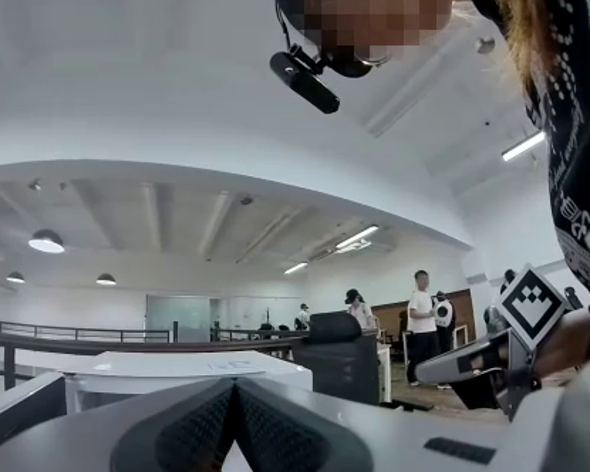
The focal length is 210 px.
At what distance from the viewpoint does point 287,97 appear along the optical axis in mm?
2395

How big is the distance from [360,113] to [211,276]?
5066 mm

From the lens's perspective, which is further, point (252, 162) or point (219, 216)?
point (219, 216)

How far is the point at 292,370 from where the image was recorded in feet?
1.111

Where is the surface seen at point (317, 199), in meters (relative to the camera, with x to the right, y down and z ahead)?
(0.210, -0.331, 2.032)

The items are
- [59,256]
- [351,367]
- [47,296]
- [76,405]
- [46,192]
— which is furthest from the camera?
[59,256]

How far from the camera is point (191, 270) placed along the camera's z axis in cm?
543.7

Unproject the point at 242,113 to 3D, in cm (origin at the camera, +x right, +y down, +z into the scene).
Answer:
(-43.4, -117.5, 190.4)

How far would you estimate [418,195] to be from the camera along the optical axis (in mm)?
3163

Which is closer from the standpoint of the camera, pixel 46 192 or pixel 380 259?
pixel 46 192

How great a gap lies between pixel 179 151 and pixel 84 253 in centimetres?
546.6

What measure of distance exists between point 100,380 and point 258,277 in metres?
6.146

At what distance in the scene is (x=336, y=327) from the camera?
1.203 meters

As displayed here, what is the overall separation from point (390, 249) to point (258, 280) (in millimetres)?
3723

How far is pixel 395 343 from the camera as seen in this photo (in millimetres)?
4681

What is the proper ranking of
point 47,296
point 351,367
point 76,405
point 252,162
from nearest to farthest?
1. point 76,405
2. point 351,367
3. point 252,162
4. point 47,296

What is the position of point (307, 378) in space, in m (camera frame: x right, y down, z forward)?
(0.034, 0.244, 0.329)

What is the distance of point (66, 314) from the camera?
10.117 ft

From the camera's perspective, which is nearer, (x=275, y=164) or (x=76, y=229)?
(x=275, y=164)

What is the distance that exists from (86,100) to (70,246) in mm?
5205

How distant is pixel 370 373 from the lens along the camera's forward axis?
3.698ft

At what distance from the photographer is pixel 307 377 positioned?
33.0 centimetres

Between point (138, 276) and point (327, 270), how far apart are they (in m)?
5.375
